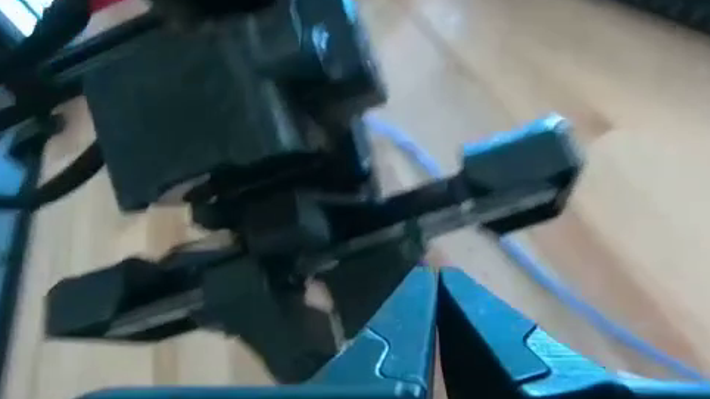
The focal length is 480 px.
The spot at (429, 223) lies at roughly 15.7 cm from the camera.
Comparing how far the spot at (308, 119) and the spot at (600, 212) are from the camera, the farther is the spot at (600, 212).
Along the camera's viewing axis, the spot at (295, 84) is 12.2 cm out.
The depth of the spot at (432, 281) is 9.3 cm.
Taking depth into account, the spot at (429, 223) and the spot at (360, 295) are 3.3 cm apart.
